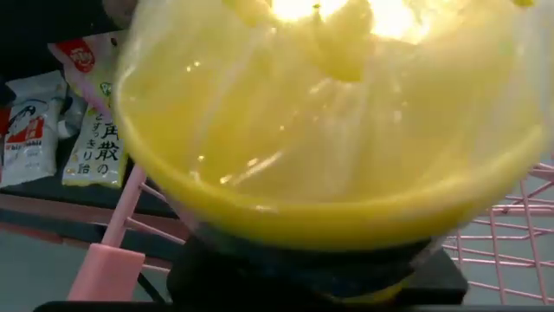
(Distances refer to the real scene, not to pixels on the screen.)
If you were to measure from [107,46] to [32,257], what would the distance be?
1.186m

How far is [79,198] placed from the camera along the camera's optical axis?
0.452 meters

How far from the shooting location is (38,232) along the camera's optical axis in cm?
99.0

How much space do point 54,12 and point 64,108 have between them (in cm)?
16.3

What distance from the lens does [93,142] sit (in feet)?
1.516

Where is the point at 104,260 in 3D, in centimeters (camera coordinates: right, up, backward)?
(-8.2, -5.0, -13.6)

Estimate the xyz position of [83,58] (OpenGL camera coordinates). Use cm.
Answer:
(-20.8, 10.5, -30.7)

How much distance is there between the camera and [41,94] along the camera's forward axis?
1.787 ft

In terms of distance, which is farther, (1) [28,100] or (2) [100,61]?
(1) [28,100]

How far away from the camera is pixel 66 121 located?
0.513m

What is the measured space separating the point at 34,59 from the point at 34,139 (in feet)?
0.772

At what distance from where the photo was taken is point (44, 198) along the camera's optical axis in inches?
19.00

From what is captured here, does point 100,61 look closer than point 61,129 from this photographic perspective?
Yes

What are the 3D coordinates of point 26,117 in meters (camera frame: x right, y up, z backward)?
(-0.465, 0.071, -0.528)

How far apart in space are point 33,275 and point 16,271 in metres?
0.095

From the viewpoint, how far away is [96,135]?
465mm

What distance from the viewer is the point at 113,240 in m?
0.144

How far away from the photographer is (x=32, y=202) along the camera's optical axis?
1.632 ft

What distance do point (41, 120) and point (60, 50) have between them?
27.7 cm

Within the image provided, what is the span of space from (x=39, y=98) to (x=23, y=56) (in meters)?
0.161
